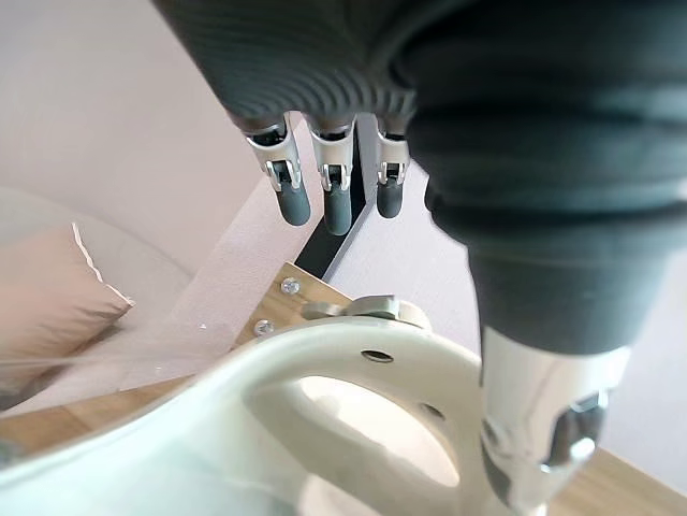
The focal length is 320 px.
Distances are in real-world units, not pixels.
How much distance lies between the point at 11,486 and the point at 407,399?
0.114 m

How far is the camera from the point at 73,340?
1.910 ft

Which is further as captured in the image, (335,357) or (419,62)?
(335,357)

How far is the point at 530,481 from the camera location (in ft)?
0.249

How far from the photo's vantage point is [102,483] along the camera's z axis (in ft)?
0.267

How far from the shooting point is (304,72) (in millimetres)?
63

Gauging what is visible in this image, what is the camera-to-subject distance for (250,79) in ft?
0.213

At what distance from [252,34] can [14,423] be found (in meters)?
0.120

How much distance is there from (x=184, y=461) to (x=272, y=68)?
104 millimetres

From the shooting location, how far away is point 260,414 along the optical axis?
0.116 metres

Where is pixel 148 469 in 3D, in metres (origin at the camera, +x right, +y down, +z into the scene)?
(-0.056, 0.055, 0.088)

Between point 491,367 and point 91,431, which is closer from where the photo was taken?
point 491,367

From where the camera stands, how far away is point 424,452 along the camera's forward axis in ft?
0.404

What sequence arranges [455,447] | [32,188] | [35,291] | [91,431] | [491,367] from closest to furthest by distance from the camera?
[491,367] → [91,431] → [455,447] → [35,291] → [32,188]

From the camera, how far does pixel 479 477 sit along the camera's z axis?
0.116 m

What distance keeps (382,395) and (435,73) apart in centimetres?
11.4

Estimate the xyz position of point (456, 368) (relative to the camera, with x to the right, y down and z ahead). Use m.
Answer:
(0.032, 0.031, 0.101)

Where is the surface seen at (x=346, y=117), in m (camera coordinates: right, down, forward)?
(-0.002, -0.036, 0.079)

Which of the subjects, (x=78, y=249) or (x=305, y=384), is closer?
(x=305, y=384)

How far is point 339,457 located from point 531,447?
0.075 m

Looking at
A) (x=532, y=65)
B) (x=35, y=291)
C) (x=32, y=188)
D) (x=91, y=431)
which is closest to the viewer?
(x=532, y=65)

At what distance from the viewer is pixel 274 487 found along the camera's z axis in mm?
104
